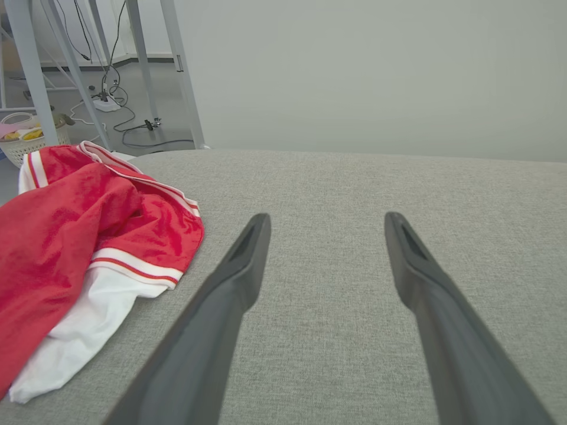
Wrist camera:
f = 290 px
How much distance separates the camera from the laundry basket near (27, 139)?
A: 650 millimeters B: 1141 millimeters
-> B
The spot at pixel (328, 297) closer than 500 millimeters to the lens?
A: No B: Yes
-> B
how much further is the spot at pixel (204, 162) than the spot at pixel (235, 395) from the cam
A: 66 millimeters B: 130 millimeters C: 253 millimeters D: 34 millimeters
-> C
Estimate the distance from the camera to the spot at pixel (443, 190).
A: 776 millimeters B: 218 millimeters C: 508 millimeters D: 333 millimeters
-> D
